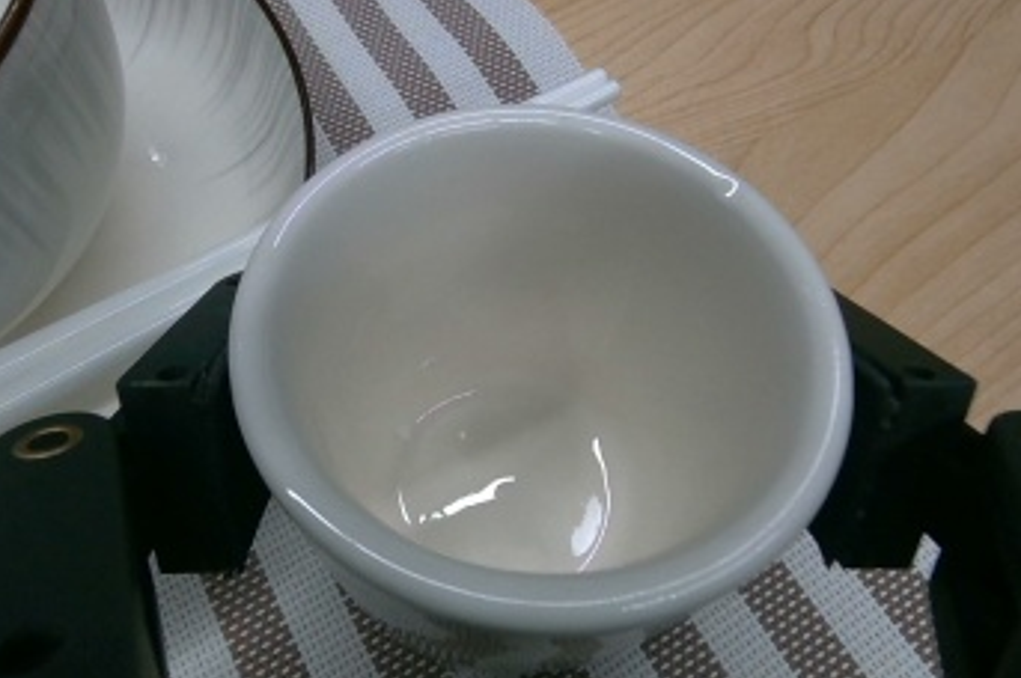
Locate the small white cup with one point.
x=543, y=361
